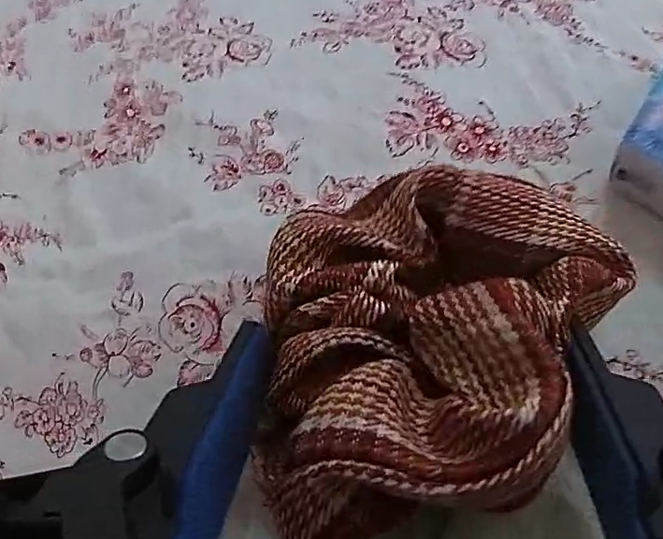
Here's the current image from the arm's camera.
1. Find the depth of the point at (11, 20).
1) 0.363 m
2) 0.582 m
3) 0.226 m
3) 0.226 m
2. Less than 0.097 m from the camera: is that where the point at (117, 145) is?
1) No
2) Yes
1) No
3. Compute the depth of the point at (124, 173) in camera coordinates.
1) 0.361 m
2) 0.082 m
3) 0.172 m
4) 0.039 m
3) 0.172 m
4. Quick check: how far is the point at (124, 173) from the point at (117, 145)?
1) 0.014 m
2) 0.024 m
1) 0.014 m
5. Distance of the point at (500, 352) from camera < 0.19 m?
1) No
2) Yes
2) Yes
6. Between the point at (111, 254) and the point at (250, 60), what's closest to the camera?
1) the point at (111, 254)
2) the point at (250, 60)
1) the point at (111, 254)
7. From the camera, how far is the point at (605, 89)?
1) 0.180 m
2) 0.100 m
1) 0.180 m
